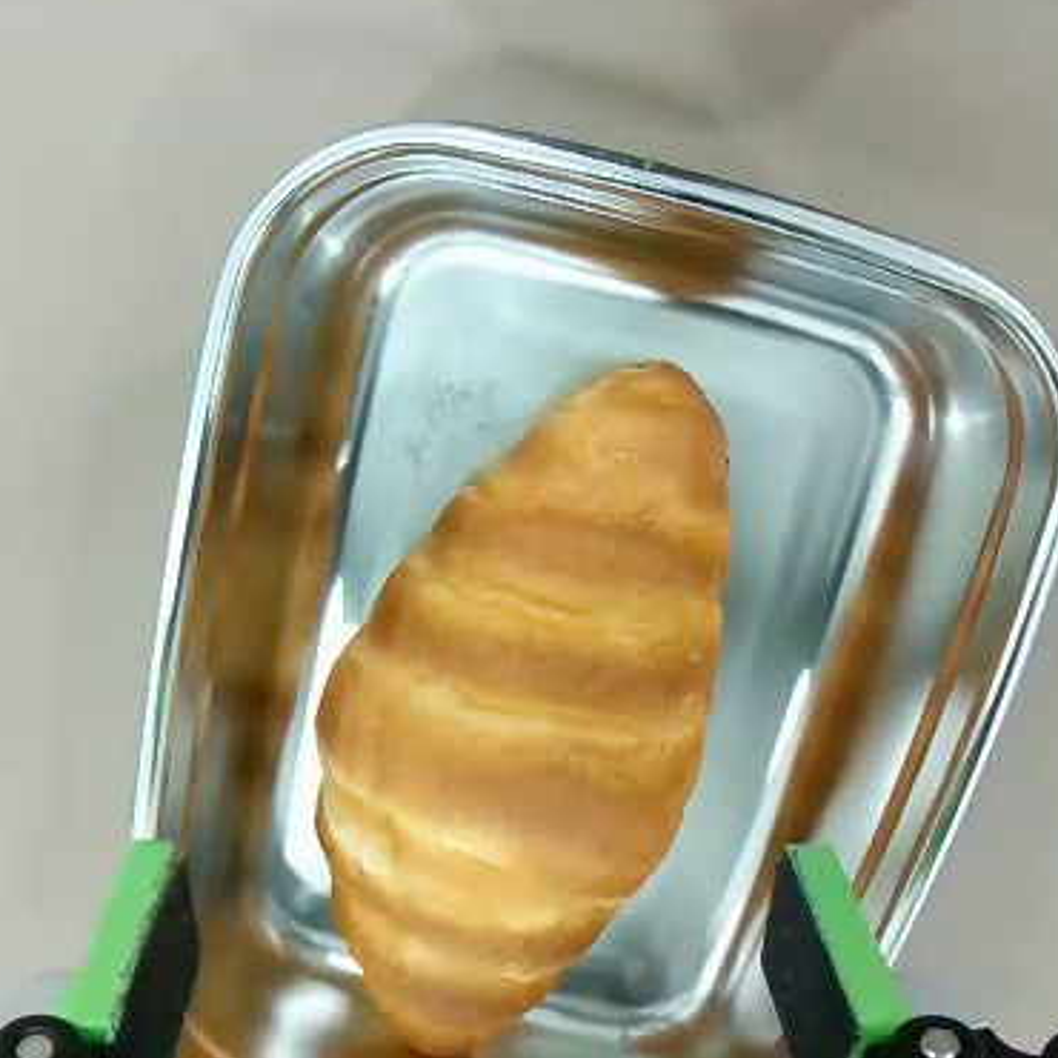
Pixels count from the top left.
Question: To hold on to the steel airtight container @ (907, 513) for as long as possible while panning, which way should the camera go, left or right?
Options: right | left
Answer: right

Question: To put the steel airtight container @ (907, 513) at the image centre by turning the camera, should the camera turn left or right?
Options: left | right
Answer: right

